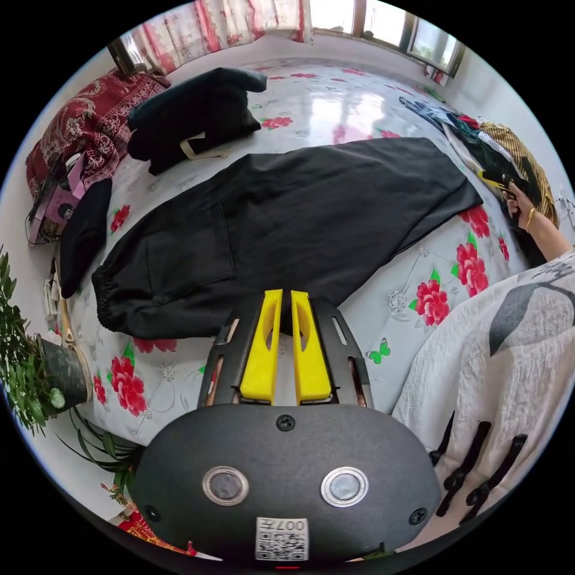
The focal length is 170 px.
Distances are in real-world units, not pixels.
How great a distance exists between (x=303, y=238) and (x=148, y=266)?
244 millimetres

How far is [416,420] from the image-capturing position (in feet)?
0.52

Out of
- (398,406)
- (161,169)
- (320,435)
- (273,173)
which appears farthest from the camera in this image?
(161,169)

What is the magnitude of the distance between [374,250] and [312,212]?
0.10 m

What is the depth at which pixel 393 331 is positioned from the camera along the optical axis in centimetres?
20.9

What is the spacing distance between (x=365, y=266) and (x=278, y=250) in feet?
0.39

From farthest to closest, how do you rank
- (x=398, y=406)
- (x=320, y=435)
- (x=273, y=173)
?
(x=273, y=173)
(x=398, y=406)
(x=320, y=435)

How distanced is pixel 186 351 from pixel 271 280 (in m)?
0.17

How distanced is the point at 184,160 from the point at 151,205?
13.6cm

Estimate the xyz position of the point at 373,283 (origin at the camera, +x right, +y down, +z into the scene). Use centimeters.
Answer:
(12.0, -1.4, 22.3)

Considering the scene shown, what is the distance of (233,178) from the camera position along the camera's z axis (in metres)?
0.23

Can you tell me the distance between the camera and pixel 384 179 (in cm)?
23.1

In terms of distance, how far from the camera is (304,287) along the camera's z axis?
209mm

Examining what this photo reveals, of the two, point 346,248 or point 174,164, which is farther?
point 174,164

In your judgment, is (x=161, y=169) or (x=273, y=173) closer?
(x=273, y=173)

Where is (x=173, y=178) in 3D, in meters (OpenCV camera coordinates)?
(-0.262, -0.258, 0.273)

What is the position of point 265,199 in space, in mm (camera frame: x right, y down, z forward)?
(-36, -138, 225)

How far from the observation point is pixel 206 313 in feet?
0.67

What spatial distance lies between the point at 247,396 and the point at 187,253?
0.737 ft

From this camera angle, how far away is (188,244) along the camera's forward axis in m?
0.22

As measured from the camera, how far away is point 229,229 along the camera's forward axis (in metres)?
0.22

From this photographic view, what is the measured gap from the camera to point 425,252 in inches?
8.98

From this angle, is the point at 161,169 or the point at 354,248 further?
the point at 161,169
